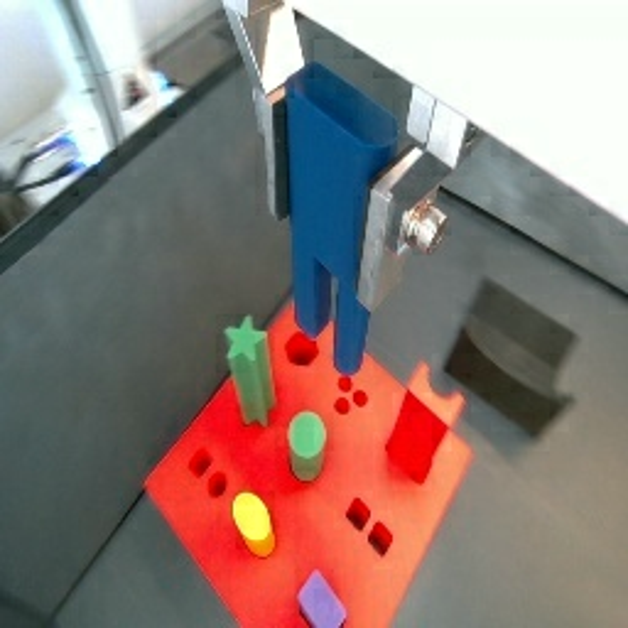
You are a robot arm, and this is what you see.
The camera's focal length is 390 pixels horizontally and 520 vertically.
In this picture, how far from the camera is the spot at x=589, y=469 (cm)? approx. 42.1 cm
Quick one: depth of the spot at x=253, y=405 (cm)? approx. 36.9 cm
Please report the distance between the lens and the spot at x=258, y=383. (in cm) approx. 34.2 cm
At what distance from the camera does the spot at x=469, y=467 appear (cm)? approx. 42.4 cm
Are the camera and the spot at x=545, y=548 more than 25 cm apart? yes
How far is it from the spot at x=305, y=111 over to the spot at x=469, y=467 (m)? approx. 0.393 m
